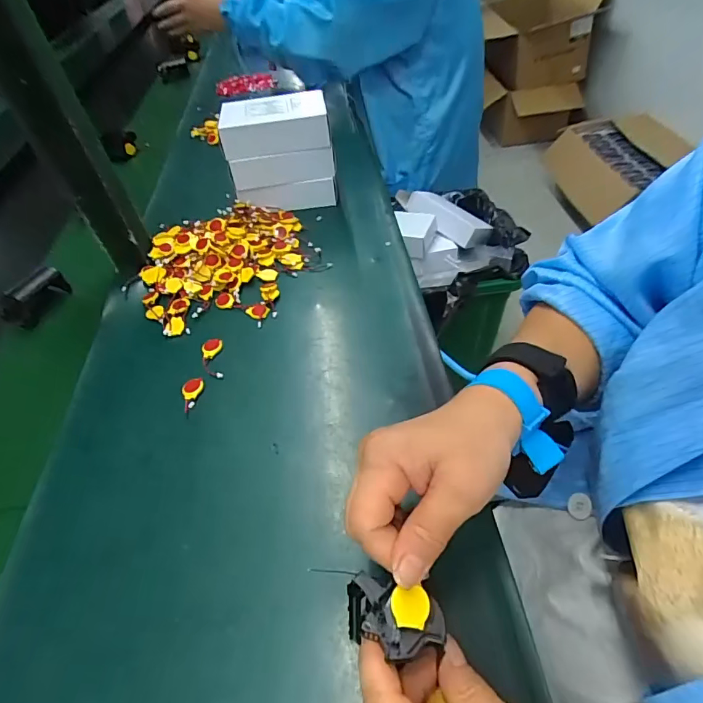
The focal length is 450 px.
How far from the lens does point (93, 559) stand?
326mm

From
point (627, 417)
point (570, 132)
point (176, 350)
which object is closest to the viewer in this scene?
point (627, 417)

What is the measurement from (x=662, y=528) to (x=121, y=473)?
1.235 ft

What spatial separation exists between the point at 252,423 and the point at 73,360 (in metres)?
0.302

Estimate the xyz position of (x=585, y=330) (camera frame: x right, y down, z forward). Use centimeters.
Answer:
(16.2, -1.4, 30.9)

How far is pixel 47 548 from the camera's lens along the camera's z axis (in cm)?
33.2

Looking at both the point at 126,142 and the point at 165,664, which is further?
the point at 126,142

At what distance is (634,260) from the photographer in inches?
11.38

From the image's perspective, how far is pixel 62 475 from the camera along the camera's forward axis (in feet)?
1.215

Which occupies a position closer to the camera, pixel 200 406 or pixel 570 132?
pixel 200 406

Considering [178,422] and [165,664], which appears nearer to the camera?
[165,664]

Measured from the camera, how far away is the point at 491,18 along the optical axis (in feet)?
6.237

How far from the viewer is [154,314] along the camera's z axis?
0.499 meters

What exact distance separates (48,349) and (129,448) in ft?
0.820

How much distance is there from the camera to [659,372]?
0.802 ft

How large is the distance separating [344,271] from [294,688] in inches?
15.79

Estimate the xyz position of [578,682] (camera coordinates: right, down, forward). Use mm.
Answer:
(158, 230, 310)

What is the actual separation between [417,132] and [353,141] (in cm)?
28.2

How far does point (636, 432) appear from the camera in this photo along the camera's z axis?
9.89 inches

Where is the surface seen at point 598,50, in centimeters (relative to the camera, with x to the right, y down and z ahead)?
(112.9, -137.8, 204.9)

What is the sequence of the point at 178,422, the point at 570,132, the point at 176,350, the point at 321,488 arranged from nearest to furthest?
the point at 321,488 → the point at 178,422 → the point at 176,350 → the point at 570,132

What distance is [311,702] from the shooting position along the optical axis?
25.9 centimetres

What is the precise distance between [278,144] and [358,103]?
1.659 ft
